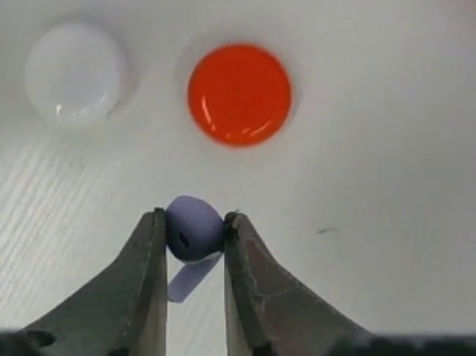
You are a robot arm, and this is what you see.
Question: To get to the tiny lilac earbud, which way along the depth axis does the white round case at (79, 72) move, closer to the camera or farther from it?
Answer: Closer.

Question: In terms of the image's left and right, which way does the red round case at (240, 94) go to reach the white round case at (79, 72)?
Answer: Left.

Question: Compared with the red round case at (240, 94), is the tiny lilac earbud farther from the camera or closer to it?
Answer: Closer.

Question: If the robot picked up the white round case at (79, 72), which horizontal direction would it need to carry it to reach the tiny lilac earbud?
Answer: Right.

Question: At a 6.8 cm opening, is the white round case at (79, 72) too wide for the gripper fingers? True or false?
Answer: False.

